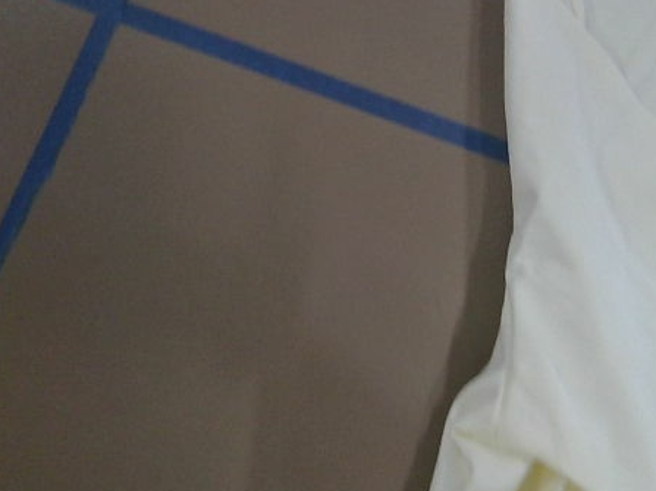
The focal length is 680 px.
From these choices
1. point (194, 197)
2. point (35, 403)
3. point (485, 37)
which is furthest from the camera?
point (485, 37)

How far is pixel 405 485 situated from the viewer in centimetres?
25.5

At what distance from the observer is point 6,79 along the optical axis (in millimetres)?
280

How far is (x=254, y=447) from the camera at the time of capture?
25.5 centimetres

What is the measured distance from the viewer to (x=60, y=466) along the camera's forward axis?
9.82 inches

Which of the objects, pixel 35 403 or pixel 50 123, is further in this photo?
pixel 50 123

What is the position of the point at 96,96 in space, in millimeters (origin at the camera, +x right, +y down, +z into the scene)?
(-94, -61, 282)

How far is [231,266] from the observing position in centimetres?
27.0

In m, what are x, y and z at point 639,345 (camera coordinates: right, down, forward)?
(0.124, 0.040, 0.267)

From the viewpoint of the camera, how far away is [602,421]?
0.27 m

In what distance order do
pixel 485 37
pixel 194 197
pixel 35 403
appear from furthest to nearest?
pixel 485 37 → pixel 194 197 → pixel 35 403

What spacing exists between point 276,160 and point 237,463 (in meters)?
0.12

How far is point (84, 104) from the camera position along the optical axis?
281 mm

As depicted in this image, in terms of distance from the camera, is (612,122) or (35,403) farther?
(612,122)

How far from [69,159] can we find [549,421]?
0.21 metres

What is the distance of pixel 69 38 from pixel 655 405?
0.28 meters

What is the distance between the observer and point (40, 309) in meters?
0.26

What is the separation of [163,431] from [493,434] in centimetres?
12.2

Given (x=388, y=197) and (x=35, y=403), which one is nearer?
(x=35, y=403)

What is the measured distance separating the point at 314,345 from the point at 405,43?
13.7cm

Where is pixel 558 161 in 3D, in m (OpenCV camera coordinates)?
(0.096, -0.035, 0.281)

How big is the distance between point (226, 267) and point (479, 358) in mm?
106

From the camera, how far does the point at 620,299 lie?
0.885 ft
